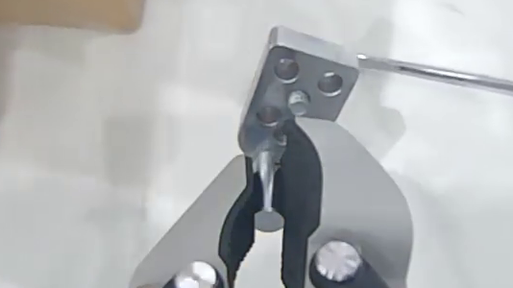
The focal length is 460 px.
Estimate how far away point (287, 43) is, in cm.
12.3
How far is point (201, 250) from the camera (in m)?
0.094
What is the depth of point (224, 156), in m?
0.210
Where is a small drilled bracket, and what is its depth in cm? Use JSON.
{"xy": [309, 69], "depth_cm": 12.5}
